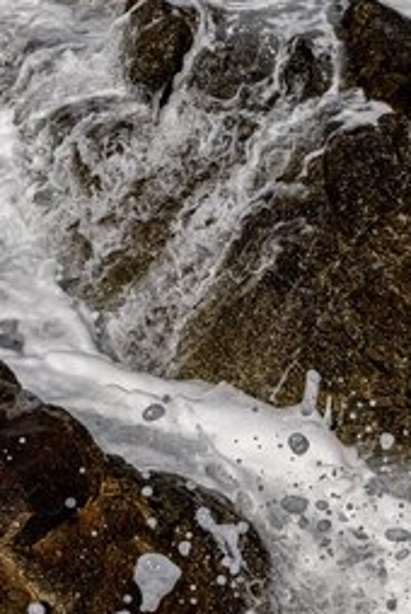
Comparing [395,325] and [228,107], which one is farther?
[228,107]

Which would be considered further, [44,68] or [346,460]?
[44,68]

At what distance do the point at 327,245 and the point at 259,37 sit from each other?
1.55m

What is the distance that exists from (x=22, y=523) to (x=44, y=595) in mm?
216

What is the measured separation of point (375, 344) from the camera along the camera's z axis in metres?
4.82

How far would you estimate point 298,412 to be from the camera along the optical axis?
4.87 meters

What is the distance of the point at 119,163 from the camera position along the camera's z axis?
593 cm

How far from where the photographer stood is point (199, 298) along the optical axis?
527 centimetres

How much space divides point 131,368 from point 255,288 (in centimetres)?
59

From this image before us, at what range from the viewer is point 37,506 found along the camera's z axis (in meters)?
3.69

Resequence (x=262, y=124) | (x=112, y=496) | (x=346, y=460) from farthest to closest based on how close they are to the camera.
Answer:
(x=262, y=124) → (x=346, y=460) → (x=112, y=496)

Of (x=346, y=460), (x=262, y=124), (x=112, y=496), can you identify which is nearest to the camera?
(x=112, y=496)

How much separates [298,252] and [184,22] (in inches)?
68.0

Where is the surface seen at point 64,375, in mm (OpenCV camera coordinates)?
(-564, 274, 5185)

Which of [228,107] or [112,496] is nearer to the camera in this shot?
[112,496]

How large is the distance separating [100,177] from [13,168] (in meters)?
0.61

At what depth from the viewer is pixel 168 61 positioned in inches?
243

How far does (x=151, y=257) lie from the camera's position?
5.58 m

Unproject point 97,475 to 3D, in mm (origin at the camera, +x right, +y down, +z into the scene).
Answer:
(-319, 497, 3864)

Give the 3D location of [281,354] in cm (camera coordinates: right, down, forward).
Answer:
(28, 18, 493)

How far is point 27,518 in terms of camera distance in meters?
3.66

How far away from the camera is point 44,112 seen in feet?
21.2

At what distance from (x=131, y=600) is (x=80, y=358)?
1.75m
